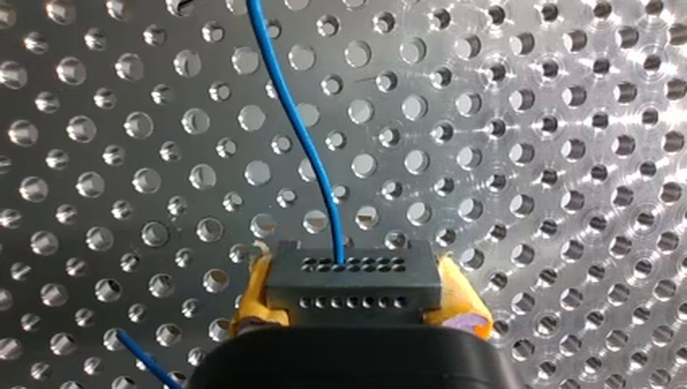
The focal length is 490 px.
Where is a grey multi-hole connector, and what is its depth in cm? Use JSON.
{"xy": [375, 290], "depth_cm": 11.4}
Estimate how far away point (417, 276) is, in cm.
11.7
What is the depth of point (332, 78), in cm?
17.9
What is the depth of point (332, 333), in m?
0.083
